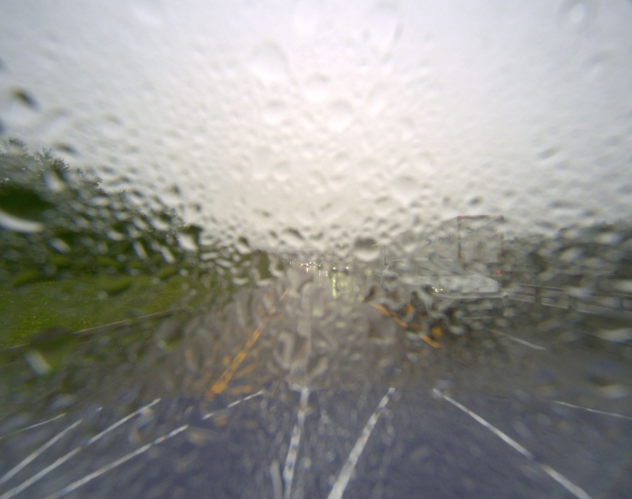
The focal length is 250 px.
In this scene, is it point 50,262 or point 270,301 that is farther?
point 50,262

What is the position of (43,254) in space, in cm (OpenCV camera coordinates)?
(-2304, 44, 2039)

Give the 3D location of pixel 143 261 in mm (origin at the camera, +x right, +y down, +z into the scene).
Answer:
(-19639, 1425, 27796)

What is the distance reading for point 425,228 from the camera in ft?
61.9

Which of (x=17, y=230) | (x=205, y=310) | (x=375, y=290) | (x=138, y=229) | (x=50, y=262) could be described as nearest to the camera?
(x=205, y=310)

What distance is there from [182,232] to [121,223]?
8009mm

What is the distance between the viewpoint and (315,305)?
9268 mm

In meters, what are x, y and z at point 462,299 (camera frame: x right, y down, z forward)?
(3.48, 1.21, 6.01)

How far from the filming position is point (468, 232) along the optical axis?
13.8 m

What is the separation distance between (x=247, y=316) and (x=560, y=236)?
51.7 meters

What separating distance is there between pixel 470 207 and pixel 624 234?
3322 cm

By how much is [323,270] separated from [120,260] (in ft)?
110

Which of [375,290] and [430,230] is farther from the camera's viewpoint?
[430,230]

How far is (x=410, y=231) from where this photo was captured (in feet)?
70.9

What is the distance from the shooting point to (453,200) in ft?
46.4

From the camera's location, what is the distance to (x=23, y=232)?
65.5ft

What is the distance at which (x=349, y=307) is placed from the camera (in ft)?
29.0

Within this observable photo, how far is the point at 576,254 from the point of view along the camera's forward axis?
3711cm

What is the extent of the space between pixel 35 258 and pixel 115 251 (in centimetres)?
651

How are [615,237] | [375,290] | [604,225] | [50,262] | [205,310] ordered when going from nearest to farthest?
[205,310]
[375,290]
[50,262]
[615,237]
[604,225]

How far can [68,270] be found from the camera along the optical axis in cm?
2126

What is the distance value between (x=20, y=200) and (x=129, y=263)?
9323 mm

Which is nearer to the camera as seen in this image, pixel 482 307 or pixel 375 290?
pixel 482 307
